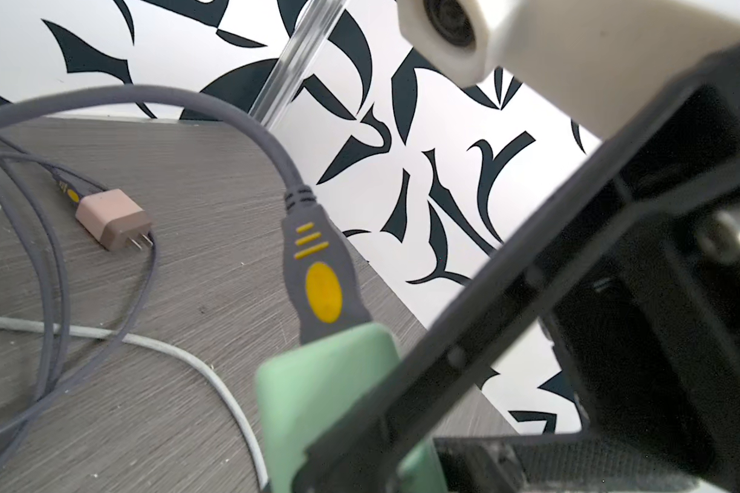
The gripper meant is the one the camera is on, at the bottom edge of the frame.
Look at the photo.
[INFO] required lateral move for the pink charger: left
[INFO] gripper advance needed to reach the pink charger (cm): 27
